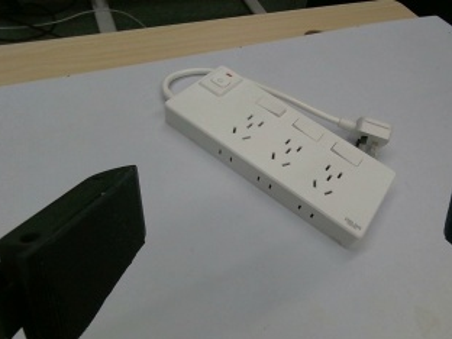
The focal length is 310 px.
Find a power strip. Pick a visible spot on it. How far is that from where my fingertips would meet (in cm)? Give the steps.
Where the fingertips would meet: at (302, 192), depth ≈ 11.2 cm
Power strip: at (326, 180), depth ≈ 27.4 cm
Ahead = object depth - fingertip depth = 27.4 - 11.2 = 16.2 cm
Right of the fingertips ≈ 3.7 cm
Down from the fingertips ≈ -0.1 cm
Distance = √(ahead² + right² + down²) = √(16.2² + 3.7² + (-0.1)²) = 16.6 cm
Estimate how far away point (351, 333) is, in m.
0.226
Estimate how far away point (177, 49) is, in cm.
40.9
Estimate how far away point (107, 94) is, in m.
0.319
